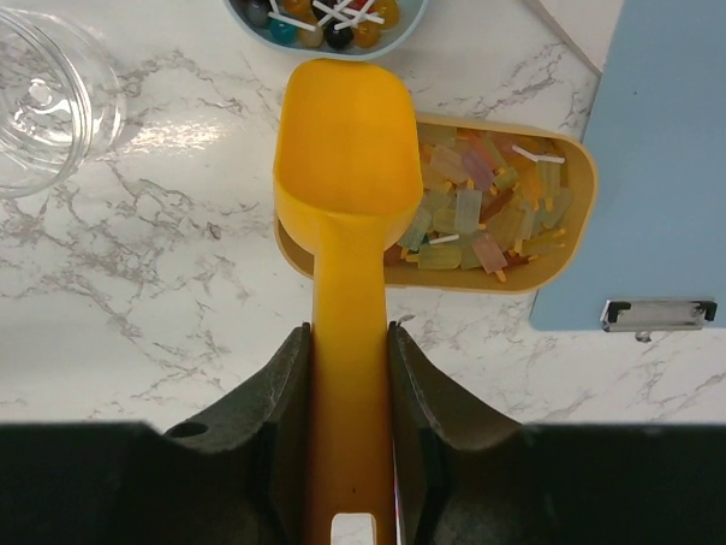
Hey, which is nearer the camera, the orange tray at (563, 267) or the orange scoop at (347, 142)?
the orange scoop
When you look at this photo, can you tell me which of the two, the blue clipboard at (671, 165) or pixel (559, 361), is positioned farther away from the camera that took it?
pixel (559, 361)
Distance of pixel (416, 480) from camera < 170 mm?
yep
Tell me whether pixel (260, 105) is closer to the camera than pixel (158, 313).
yep
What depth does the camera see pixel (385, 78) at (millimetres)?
215 mm
